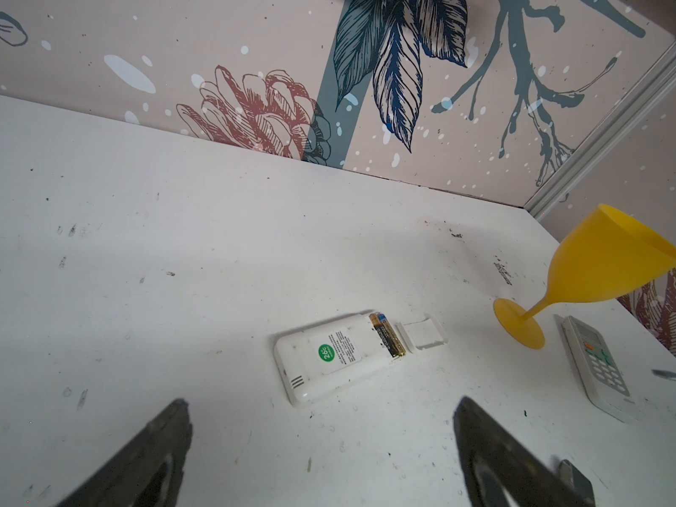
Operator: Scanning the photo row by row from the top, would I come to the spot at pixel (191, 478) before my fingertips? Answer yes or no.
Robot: no
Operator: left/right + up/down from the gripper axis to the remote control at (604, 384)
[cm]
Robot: right: 35.2 centimetres, down: 21.0 centimetres
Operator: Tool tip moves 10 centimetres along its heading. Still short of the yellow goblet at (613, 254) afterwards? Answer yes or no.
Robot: yes
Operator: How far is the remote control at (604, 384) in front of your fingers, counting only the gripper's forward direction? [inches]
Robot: 6.9 inches
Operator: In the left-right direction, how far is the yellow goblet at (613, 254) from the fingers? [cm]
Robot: right: 29.9 centimetres
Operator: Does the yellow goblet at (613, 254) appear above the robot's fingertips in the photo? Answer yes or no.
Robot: yes
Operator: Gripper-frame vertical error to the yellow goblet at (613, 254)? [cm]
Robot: down: 4.7 centimetres
